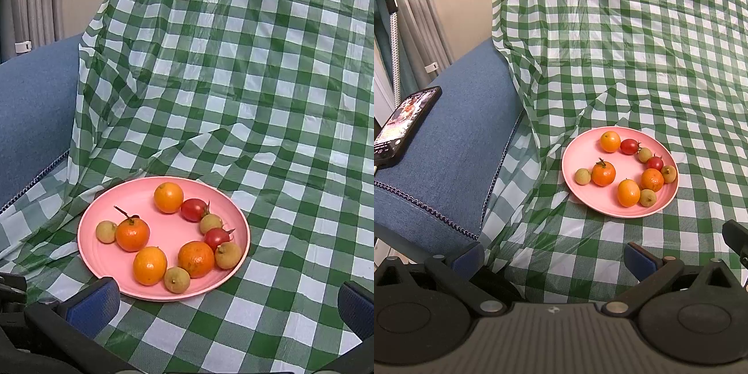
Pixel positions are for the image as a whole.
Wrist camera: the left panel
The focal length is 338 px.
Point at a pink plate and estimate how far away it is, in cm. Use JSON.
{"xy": [98, 257], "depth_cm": 35.5}
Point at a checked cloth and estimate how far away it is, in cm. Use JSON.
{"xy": [368, 125], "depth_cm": 56.9}
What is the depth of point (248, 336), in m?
0.31
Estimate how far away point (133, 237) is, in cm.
36.0
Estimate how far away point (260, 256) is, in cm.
39.6
